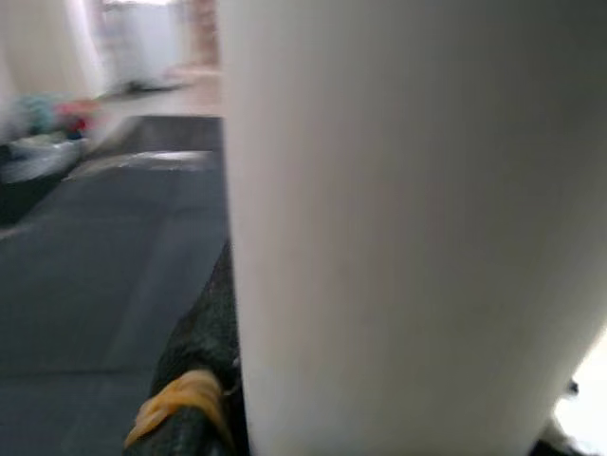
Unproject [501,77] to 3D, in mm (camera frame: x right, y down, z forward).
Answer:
(17, -13, 32)

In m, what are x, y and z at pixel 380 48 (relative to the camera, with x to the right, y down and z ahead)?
(0.007, -0.015, 0.034)

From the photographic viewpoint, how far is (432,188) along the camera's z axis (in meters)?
0.04

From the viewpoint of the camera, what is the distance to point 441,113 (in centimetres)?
3.4

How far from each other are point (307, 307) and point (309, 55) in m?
0.03

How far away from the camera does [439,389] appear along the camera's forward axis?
49 mm

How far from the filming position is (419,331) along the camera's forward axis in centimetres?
4.3

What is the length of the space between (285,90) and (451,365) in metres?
0.04

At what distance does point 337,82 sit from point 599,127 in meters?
0.02

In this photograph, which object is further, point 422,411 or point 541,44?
point 422,411

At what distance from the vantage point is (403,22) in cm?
3.3

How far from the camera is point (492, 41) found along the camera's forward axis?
3.2 centimetres

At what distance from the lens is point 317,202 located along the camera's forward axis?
0.130 ft

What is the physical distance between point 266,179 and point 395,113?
15 millimetres

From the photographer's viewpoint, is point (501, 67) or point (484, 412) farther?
point (484, 412)

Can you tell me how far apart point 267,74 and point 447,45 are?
0.02 m

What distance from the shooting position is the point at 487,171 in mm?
35

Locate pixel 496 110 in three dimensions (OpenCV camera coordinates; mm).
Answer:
(17, -10, 33)

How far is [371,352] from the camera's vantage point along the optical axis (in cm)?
4.5

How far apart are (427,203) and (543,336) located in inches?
0.80

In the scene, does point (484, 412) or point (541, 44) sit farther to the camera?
point (484, 412)
